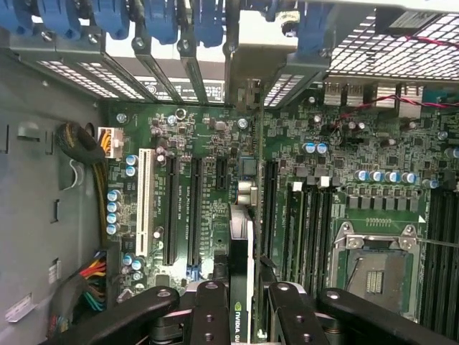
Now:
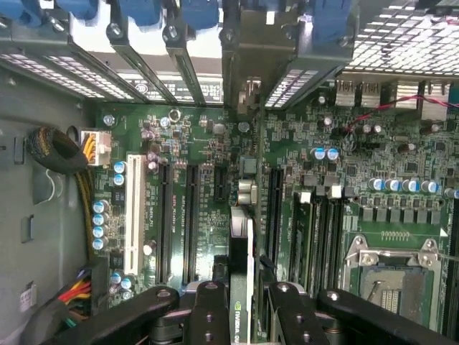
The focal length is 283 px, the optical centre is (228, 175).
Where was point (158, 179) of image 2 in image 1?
[166, 171]
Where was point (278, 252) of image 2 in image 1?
[273, 237]
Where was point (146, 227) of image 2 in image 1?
[154, 214]
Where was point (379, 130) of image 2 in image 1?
[362, 127]
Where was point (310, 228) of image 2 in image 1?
[301, 214]
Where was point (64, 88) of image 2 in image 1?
[85, 88]
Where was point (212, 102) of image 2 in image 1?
[214, 102]
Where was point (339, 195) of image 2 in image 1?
[327, 185]
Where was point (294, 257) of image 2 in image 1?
[288, 241]
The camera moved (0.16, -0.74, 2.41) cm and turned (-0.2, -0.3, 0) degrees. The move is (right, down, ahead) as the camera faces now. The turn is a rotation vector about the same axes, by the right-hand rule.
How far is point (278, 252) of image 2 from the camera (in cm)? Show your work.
Same point in image 1: (273, 237)
Lens distortion: small
Without the rotation = (273, 237) rotated by (0.2, 0.3, 0) degrees = (274, 236)
Parallax in y = 236 - 252 = -16 px
Pixels from centre = 236 - 175 = 61 px
Depth = (focal length * move down - pixels from centre * move ahead) / parallax = (283 * (-0.74) - 61 * 2.41) / (-16) = (-209.42 - 147.01) / (-16) = -356.43 / (-16) = 22.3 cm
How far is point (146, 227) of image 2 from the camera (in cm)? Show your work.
Same point in image 1: (154, 214)
Lens distortion: small
Without the rotation = (154, 214) rotated by (0.2, 0.3, 0) degrees = (156, 213)
Parallax in y = 213 - 227 = -14 px
Pixels from centre = 213 - 175 = 38 px
Depth = (focal length * move down - pixels from centre * move ahead) / parallax = (283 * (-0.74) - 38 * 2.41) / (-14) = (-209.42 - 91.58) / (-14) = -301 / (-14) = 21.5 cm
